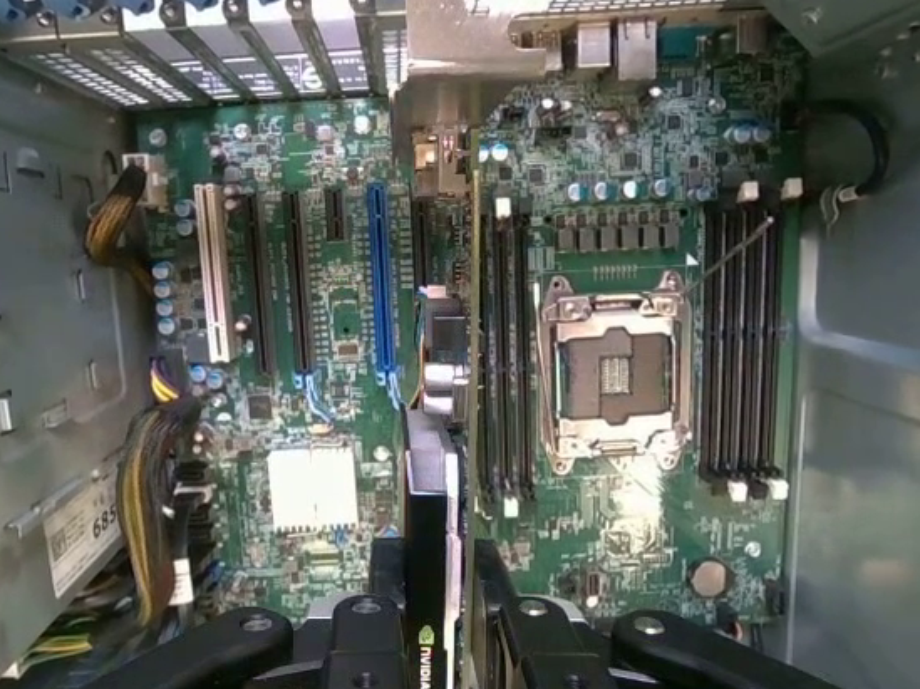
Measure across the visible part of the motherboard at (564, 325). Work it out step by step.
Physical span ≈ 31.6 cm
Endpoints: (156, 325), (791, 325)
Span in the image = 791 - 156 = 635 px
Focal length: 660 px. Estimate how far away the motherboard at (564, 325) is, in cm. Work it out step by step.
Depth = focal length * physical span / span in the image = 660 * 31.6 / 635 = 32.8 cm
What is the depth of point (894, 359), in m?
0.271
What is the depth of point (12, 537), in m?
0.224
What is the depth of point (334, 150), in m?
0.318
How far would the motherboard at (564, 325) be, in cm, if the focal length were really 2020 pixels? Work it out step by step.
Depth = focal length * physical span / span in the image = 2020 * 31.6 / 635 = 100.5 cm
